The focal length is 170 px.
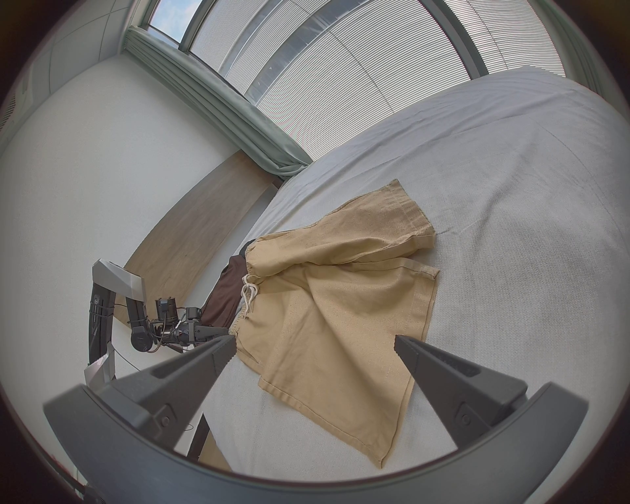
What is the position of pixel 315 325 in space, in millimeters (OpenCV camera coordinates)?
(2, 111, 249)

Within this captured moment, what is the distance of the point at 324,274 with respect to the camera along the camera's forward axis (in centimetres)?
28.2

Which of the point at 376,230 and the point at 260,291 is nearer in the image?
the point at 376,230

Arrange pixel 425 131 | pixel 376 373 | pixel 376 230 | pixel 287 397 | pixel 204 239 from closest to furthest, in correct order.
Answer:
pixel 376 373
pixel 287 397
pixel 376 230
pixel 425 131
pixel 204 239

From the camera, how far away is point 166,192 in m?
0.828

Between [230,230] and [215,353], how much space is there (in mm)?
1131

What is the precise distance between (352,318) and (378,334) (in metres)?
0.040

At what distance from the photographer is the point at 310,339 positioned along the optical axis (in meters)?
0.239

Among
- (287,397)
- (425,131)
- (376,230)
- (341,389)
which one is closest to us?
(341,389)

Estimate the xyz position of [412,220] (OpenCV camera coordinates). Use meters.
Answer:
(0.144, -0.048, 0.227)

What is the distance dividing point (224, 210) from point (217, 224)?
117 millimetres

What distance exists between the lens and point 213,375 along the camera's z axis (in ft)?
0.203

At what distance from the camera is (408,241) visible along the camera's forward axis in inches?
7.29

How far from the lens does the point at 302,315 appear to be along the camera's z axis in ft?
0.857

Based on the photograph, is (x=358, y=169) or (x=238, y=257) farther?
(x=238, y=257)

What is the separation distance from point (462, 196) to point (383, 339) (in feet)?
0.760

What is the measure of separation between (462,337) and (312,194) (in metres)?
0.619

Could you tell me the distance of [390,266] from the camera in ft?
0.657

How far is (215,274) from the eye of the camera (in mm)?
953

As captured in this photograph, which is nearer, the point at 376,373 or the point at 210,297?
the point at 376,373

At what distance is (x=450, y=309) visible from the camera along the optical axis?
0.138m

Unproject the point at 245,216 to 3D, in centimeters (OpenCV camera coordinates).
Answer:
(-49.3, -26.2, 115.3)

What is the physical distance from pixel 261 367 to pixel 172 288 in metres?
0.839
